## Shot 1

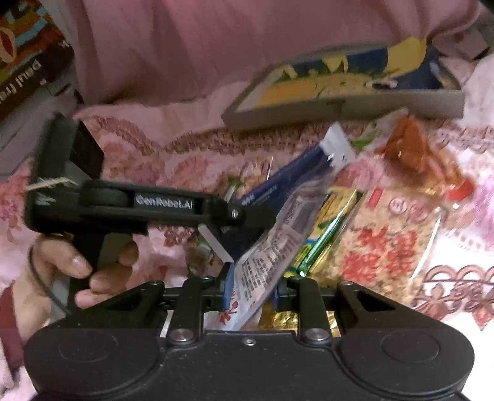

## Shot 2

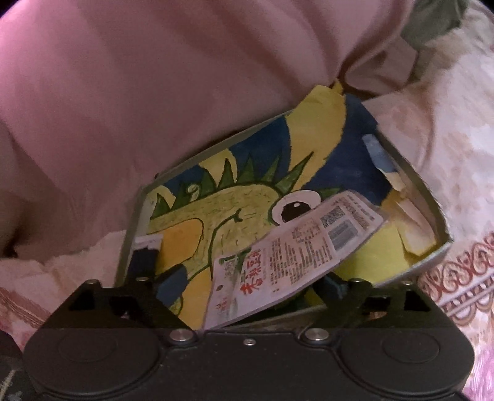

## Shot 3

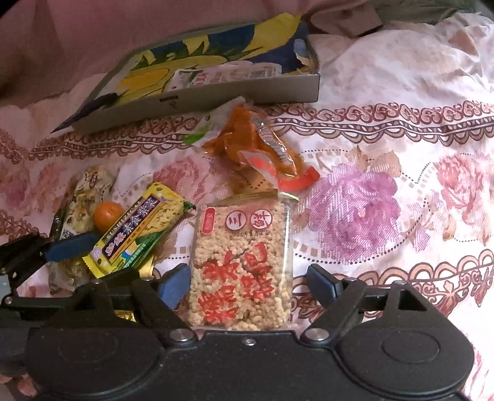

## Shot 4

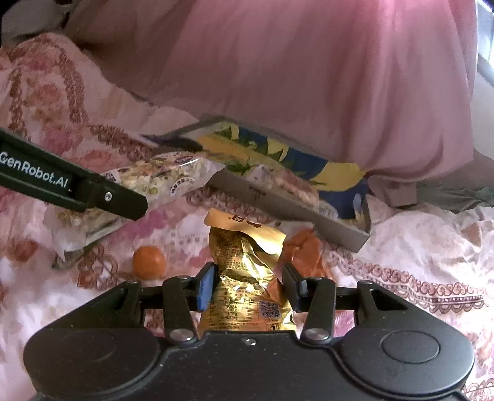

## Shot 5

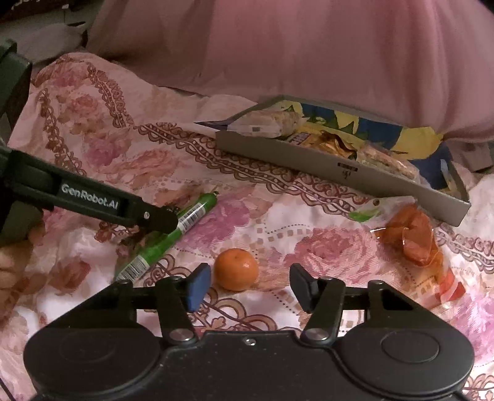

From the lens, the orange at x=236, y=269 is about 6.5 in away.
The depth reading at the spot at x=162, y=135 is 14.2 in.
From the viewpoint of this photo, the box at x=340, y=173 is 9.8 in away.
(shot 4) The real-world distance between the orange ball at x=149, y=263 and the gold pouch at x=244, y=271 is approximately 4.4 in.
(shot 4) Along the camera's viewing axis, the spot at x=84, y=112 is 15.4 in out.
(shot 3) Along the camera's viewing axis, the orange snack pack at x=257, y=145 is 7.4 in out.
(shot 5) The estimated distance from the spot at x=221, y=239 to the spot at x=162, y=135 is 9.9 in.
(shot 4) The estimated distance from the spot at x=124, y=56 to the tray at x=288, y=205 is 34.1 in.
